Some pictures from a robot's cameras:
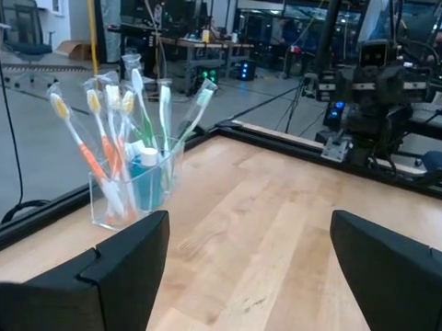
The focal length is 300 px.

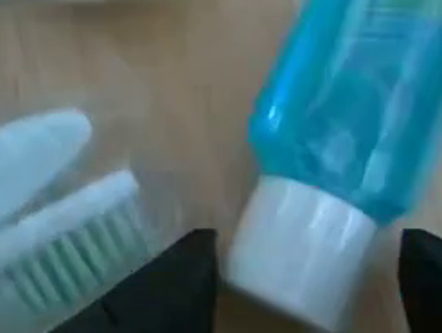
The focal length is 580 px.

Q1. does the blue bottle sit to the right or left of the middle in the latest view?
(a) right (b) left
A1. a

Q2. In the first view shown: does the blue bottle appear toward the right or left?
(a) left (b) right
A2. a

